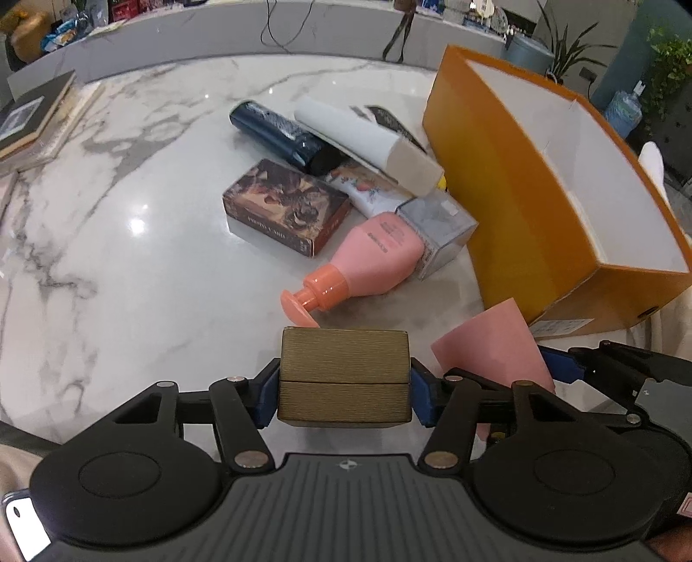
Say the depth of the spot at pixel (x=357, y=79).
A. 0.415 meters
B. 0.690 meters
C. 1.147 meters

A

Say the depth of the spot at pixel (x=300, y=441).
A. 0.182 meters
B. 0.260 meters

A

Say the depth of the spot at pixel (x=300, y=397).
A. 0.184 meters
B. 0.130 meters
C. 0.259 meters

B

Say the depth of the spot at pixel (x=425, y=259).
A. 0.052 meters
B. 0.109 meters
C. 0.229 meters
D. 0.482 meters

C

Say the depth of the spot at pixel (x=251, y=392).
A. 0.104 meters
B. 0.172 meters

A

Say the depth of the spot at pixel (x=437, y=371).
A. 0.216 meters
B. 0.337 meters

A

